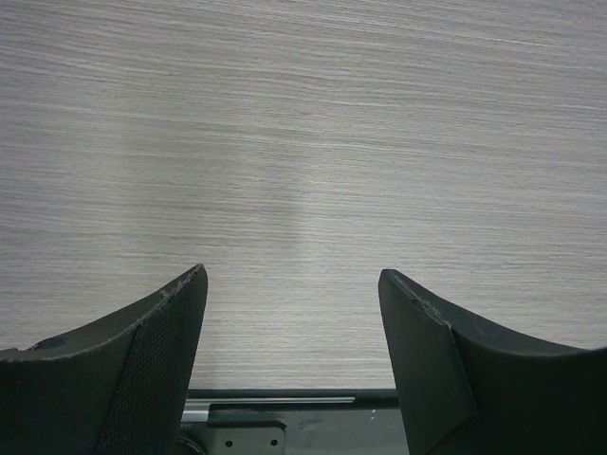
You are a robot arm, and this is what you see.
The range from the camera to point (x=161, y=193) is 30.6cm.
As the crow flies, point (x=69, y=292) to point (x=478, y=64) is 40.4cm.
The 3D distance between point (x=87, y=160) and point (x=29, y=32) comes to 10.2cm.
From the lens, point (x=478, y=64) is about 33.2cm away.
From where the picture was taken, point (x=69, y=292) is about 30.4cm away.
